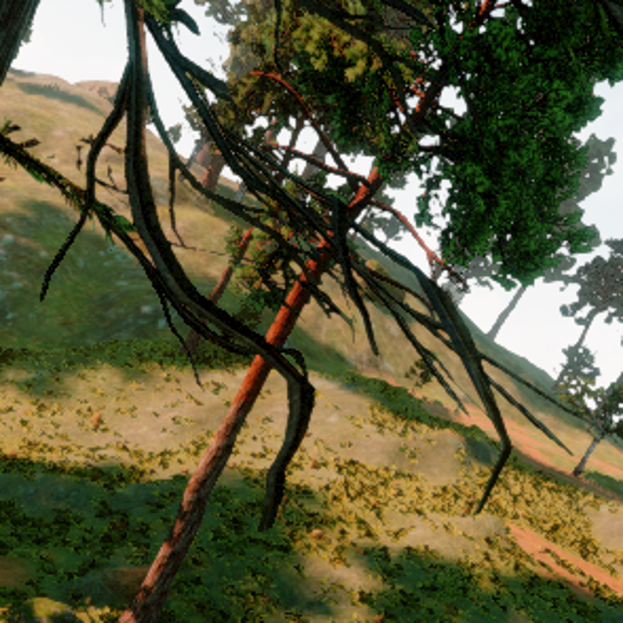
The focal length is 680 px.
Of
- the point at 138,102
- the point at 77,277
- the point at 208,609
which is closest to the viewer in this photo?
the point at 138,102

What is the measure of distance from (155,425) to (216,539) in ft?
36.4

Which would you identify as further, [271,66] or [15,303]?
[15,303]

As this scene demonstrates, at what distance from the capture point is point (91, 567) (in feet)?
57.9

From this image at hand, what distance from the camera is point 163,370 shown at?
111 feet

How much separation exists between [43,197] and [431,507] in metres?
38.4

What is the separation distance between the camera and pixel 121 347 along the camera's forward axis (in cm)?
3567

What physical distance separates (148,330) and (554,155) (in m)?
28.7

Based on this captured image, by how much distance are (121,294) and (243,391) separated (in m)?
29.9

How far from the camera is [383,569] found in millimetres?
19476

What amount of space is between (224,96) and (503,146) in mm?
8297

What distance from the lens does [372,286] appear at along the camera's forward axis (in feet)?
16.7

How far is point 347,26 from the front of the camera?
28.7ft

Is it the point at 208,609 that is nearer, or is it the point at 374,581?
the point at 208,609

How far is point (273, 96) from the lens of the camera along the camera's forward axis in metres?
32.5

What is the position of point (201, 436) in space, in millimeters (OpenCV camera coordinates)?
(-4808, 5554, 28979)

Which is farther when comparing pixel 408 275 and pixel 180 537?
pixel 408 275

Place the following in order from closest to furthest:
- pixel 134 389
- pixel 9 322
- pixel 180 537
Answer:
1. pixel 180 537
2. pixel 134 389
3. pixel 9 322

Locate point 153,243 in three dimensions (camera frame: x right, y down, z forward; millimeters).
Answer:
(-951, -376, 4156)

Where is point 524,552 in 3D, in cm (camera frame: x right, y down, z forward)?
(755, 858, 2294)

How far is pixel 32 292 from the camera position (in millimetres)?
40963

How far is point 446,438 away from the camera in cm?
3137

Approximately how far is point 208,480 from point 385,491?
12.2 meters
